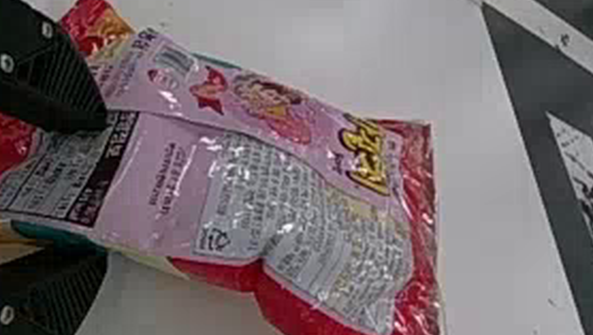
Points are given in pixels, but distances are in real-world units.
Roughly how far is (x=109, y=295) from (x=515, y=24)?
3.468 m

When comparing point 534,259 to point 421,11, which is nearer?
point 534,259

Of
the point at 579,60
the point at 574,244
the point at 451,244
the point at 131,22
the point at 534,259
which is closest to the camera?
the point at 131,22

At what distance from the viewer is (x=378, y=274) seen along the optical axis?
200mm

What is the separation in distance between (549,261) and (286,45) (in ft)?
0.956

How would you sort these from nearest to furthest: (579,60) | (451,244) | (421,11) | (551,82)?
(451,244) → (421,11) → (551,82) → (579,60)

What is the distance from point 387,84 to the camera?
1.384 feet

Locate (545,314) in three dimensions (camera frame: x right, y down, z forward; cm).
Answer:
(19.3, 11.6, 37.4)

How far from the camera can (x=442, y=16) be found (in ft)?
1.870

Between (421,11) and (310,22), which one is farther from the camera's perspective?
(421,11)

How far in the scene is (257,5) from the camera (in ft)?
1.239

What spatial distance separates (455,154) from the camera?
0.422 m

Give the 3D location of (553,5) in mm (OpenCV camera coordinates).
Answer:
(2041, -1296, 3932)

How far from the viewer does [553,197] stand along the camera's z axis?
220.7 cm

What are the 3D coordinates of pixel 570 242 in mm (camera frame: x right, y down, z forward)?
(1170, 324, 2077)

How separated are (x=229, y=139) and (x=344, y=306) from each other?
0.084 metres

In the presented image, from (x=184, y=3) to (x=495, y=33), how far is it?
116.60 inches

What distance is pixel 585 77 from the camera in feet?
11.134

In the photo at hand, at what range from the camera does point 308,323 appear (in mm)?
181

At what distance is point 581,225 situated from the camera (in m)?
2.211

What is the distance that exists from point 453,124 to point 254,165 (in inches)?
11.98

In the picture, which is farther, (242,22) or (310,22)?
(310,22)

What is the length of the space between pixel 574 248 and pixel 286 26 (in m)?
2.117
